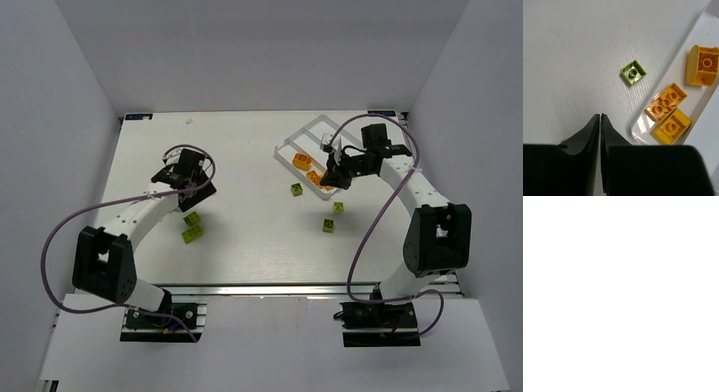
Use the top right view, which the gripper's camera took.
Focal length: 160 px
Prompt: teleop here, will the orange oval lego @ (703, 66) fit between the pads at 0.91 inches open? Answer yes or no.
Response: No

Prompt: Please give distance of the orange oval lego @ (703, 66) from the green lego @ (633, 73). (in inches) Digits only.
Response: 4.2

